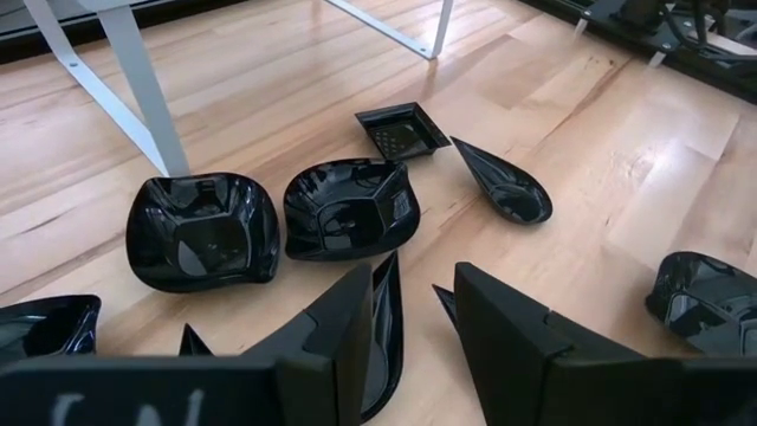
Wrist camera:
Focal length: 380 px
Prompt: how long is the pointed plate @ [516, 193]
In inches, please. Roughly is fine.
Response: About 4 inches.

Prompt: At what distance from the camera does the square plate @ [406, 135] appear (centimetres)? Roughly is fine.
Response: About 34 centimetres.

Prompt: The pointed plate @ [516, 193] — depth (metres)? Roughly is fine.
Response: About 0.30 metres.

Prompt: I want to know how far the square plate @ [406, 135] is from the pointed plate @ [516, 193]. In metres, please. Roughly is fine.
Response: About 0.11 metres.

